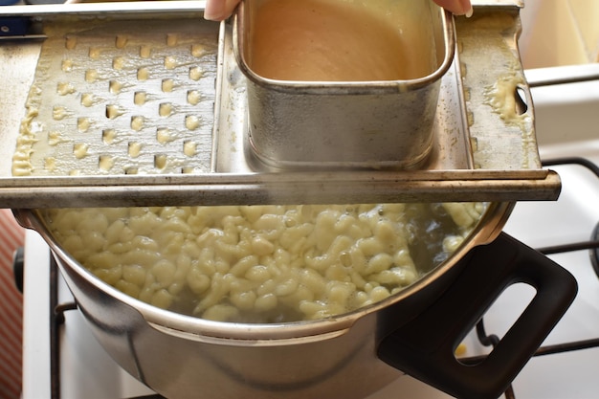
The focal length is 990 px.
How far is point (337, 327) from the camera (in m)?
0.52
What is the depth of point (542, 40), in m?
0.83
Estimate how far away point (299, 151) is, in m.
0.50
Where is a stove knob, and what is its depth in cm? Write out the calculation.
Position in the image: (18, 267)
Edge pixels: (19, 247), (21, 293)
Span in pixels = √((21 − 19)² + (293 − 247)²) = 46 px
Real span ≈ 3.2 cm
Distance = focal length × real span ÷ span in pixels = 990 × 3.2 ÷ 46 = 68.9 cm
